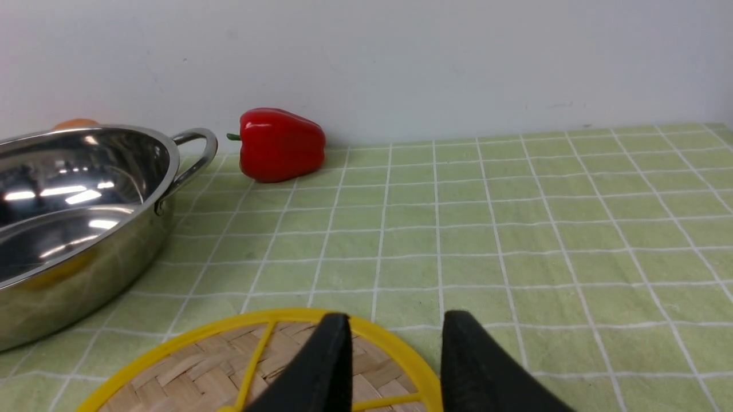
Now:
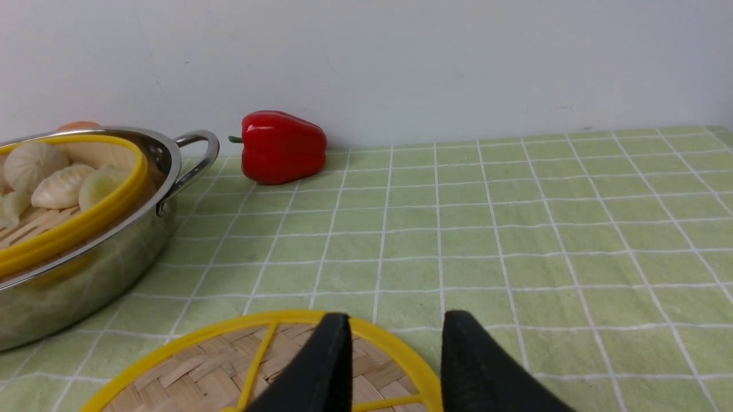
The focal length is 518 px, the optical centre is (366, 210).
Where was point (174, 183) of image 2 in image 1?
[172, 181]
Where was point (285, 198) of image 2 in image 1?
[283, 196]
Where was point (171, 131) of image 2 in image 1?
[168, 129]
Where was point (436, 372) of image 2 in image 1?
[435, 371]
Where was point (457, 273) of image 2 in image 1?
[456, 271]
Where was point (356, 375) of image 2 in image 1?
[355, 374]
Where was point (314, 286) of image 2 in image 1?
[313, 285]
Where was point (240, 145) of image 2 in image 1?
[238, 143]
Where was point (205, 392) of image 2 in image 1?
[202, 391]
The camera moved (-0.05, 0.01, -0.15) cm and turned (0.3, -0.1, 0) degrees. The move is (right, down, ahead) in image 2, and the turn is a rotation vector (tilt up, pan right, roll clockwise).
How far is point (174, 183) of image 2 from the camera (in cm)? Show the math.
In image 1: (172, 181)
Lens distortion: small
Without the rotation = (172, 181) rotated by (-0.3, 0.1, 0) degrees = (173, 184)
Parallax in x = 173 - 174 = -1 px, too small to triangulate
Depth by eye ≈ 37.2 cm
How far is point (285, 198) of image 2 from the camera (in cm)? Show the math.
In image 1: (283, 196)
Lens distortion: small
Without the rotation = (283, 196) rotated by (-0.3, 0.1, 0) degrees = (284, 199)
Parallax in x = 284 - 285 = -1 px, too small to triangulate
Depth by eye ≈ 47.7 cm
